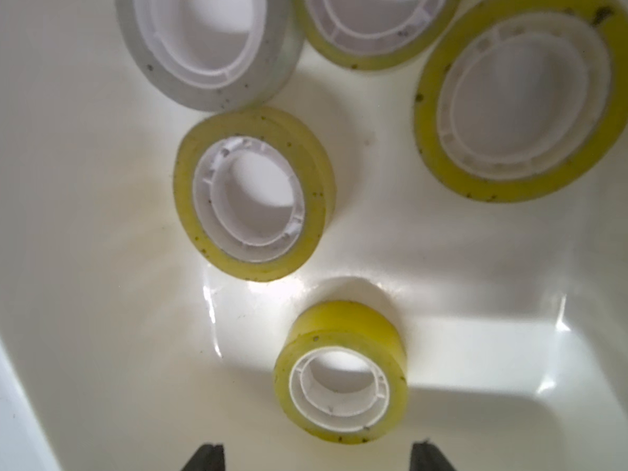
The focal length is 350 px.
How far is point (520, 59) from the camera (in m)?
0.096
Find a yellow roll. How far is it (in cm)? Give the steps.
Position in the image: (342, 332)
Endpoints: (340, 301), (340, 442)
Apparent span = 442 - 301 = 141 px
Real span ≈ 5.0 cm
Depth = focal length · real span / apparent span = 350 · 5.0 / 141 = 12.4 cm
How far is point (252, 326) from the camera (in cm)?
14.7
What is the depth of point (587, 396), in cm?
12.0
